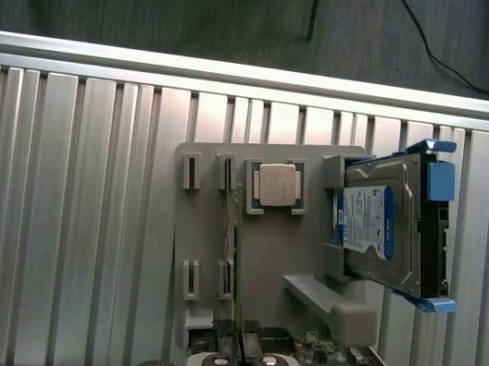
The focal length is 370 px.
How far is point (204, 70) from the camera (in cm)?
39.3
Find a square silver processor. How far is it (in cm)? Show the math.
Location: (276, 176)
Edges: (277, 164), (277, 205)
Size in the image = 205 - 164 = 41 px
Real size ≈ 4.3 cm
Depth = focal length * real size / size in the image = 370 * 4.3 / 41 = 38.8 cm
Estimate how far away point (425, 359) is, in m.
0.412
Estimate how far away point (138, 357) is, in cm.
38.1
